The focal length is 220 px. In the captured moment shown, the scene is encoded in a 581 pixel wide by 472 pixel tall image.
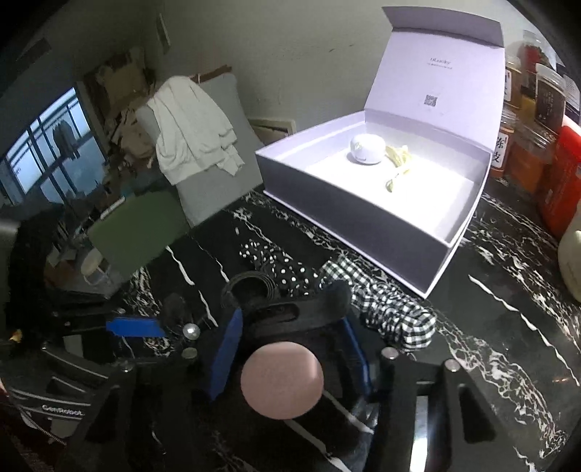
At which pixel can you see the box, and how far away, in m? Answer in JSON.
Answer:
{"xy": [367, 218], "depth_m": 0.160}

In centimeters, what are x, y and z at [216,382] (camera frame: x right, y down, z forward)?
(-2.7, 5.0, 7.1)

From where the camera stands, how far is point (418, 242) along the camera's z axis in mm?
130

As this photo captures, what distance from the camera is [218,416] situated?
12.0cm

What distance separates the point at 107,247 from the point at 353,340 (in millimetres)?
1006

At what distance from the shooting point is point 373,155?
265 millimetres

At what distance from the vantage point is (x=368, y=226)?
164mm

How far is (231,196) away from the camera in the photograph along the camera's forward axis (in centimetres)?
80.2

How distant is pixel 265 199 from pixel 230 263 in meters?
0.103

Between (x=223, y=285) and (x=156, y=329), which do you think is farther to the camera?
(x=223, y=285)

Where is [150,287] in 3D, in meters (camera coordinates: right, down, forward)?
(-0.155, 0.041, 0.214)

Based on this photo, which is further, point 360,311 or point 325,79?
point 325,79

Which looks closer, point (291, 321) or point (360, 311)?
point (291, 321)

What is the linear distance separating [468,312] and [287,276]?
0.152 metres

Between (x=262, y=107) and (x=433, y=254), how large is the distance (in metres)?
1.017

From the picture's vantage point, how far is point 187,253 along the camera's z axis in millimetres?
238

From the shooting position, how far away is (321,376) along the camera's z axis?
0.370ft

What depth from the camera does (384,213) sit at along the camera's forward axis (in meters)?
0.143
